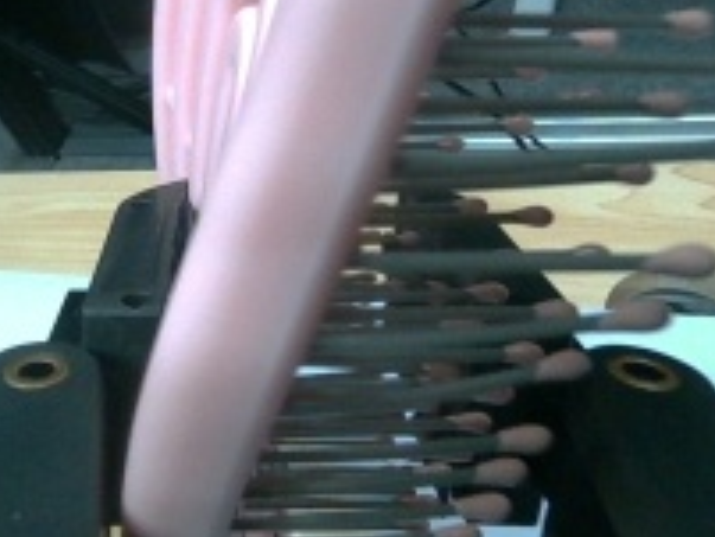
### Does point (26, 204) appear deeper in the image than point (382, 65)? Answer yes or no.
yes

### Figure out whether point (69, 264) or point (136, 23) is nearer the camera.
point (69, 264)

### Which one is less deep in the scene, point (400, 375) or point (311, 296)?
point (311, 296)

### If I drew a straight line from point (382, 65) to point (26, 204), how long would it be in m?
0.483

### 0.031 meters — is point (350, 76) closer than that to the camera? Answer yes or no.
no

### In the actual world, point (136, 23) is how far from point (400, 375) in m?
1.481

